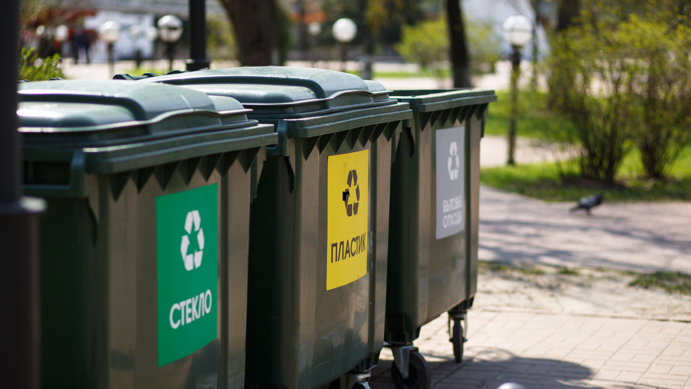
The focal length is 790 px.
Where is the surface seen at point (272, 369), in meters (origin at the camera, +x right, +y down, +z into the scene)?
(-0.32, 0.77, 3.48)

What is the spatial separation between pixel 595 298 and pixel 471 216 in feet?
6.85

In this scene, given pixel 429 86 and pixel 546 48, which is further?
pixel 429 86

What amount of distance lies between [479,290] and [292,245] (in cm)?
400

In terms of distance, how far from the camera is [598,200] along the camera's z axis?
10445mm

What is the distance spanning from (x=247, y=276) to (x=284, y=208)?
39 cm

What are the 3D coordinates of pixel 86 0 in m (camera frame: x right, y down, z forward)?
(-7.08, -5.28, 21.61)

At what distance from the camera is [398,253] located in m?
4.64

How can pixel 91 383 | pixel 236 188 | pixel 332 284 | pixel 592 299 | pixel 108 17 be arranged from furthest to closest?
1. pixel 108 17
2. pixel 592 299
3. pixel 332 284
4. pixel 236 188
5. pixel 91 383

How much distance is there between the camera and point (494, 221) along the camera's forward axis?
1049 cm

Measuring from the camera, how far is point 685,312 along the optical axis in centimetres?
631

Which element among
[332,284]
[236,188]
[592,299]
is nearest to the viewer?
[236,188]

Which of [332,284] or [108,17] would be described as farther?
[108,17]

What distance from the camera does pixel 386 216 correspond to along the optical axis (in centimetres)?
430

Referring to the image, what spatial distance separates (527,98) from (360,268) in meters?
10.6

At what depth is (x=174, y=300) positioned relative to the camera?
8.90ft

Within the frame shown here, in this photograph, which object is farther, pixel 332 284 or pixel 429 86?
pixel 429 86

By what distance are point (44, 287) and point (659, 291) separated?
19.1 feet

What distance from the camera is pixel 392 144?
4.33 m

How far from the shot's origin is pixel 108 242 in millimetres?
2385

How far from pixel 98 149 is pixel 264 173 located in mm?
1201

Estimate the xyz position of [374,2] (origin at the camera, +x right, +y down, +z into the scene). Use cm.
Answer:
(70, -464, 1919)

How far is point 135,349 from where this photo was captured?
254 centimetres
